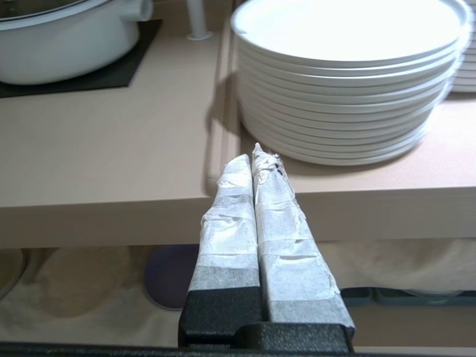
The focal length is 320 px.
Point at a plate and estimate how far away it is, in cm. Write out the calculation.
Position in the image: (394, 31)
Edge pixels: (235, 33), (464, 33)
Apparent size = 464 - 235 = 229 px
Physical size ≈ 20.9 cm
Depth = focal length * physical size / apparent size = 320 * 20.9 / 229 = 29.2 cm
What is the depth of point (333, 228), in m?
0.38
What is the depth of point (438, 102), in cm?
31.7
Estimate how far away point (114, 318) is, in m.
0.69
